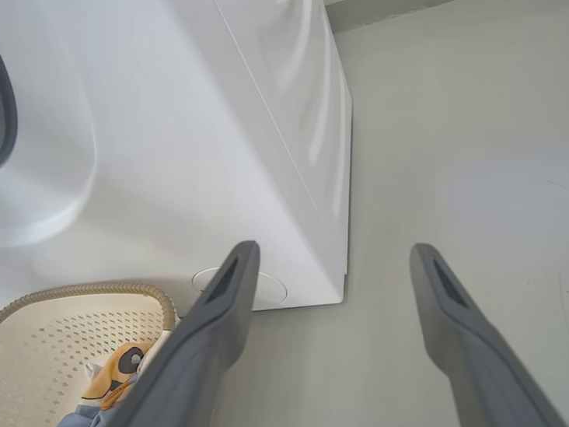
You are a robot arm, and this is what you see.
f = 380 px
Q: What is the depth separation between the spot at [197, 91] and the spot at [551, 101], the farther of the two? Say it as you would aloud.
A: twenty-eight centimetres
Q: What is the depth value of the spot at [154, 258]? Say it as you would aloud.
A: forty-one centimetres
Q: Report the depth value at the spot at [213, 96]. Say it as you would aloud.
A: twenty-four centimetres
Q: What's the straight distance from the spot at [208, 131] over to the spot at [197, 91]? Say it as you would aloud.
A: three centimetres
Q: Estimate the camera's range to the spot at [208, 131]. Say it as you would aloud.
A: twenty-seven centimetres
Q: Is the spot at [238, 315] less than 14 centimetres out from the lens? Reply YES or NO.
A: YES
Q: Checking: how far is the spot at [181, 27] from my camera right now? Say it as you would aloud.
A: twenty-one centimetres
